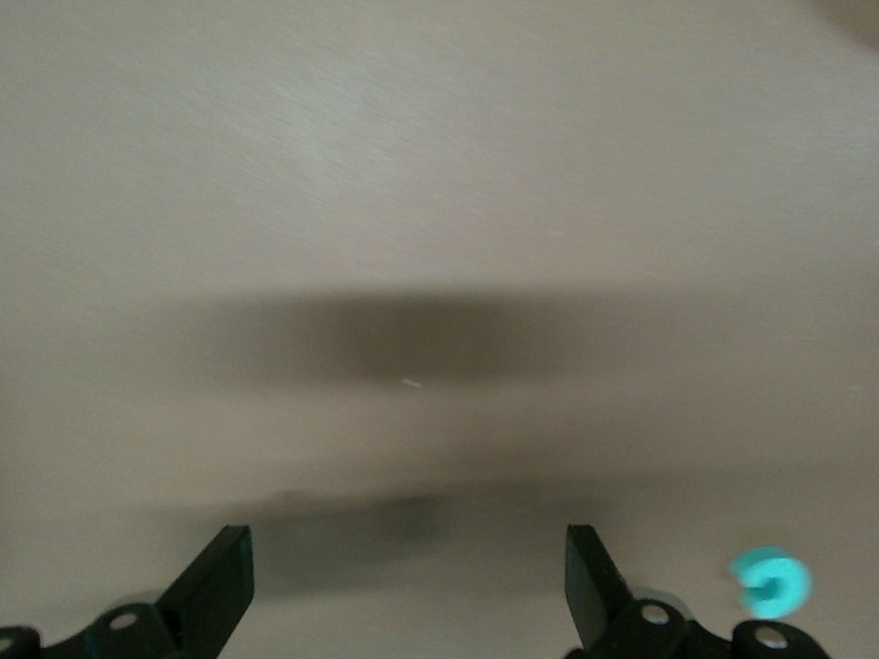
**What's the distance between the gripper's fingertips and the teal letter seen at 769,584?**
14 cm.

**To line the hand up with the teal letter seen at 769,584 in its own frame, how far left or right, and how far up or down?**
Right by 13 cm, down by 3 cm.

